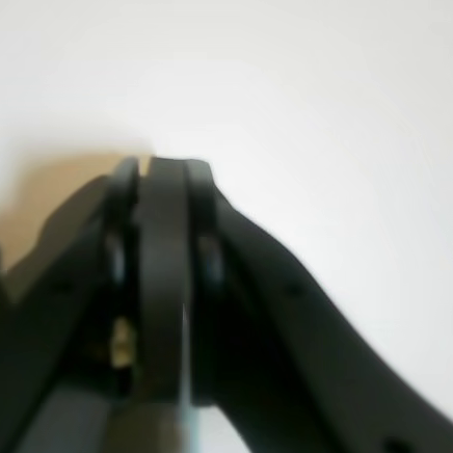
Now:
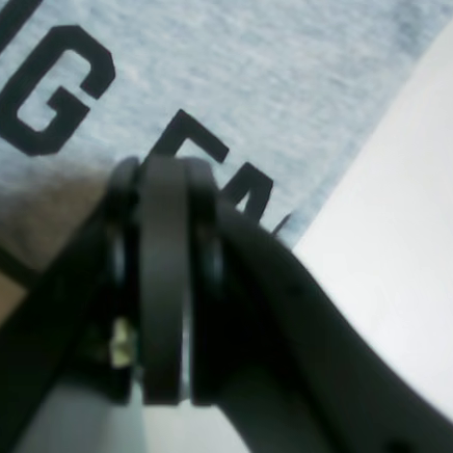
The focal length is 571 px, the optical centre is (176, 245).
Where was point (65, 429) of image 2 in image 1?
on the gripper
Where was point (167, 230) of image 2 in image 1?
on the gripper
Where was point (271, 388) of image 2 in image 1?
on the gripper
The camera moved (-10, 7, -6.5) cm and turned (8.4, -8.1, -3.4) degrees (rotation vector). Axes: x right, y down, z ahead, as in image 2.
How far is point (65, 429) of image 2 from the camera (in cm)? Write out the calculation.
Match in image 1: it moves with the camera, so can't triangulate
Estimated depth: about 7.3 cm
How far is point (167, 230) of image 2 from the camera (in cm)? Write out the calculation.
Match in image 1: it moves with the camera, so can't triangulate
Estimated depth: about 9.2 cm
